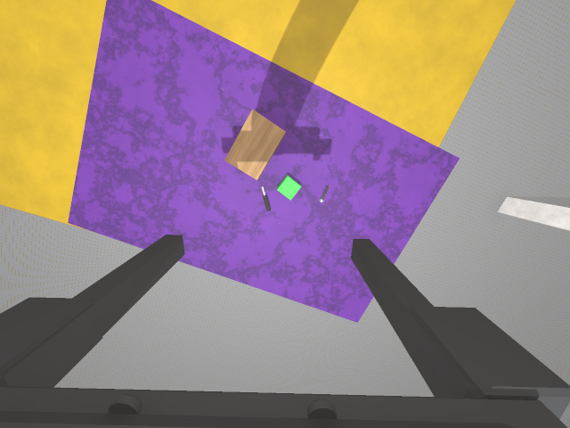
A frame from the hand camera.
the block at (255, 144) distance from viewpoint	31.2 cm
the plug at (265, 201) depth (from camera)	40.0 cm
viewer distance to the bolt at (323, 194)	40.4 cm
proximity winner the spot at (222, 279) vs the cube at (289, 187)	the cube at (289, 187)
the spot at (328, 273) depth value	45.8 cm
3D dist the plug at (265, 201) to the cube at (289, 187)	5.7 cm
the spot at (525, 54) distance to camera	105.6 cm
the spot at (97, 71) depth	34.1 cm
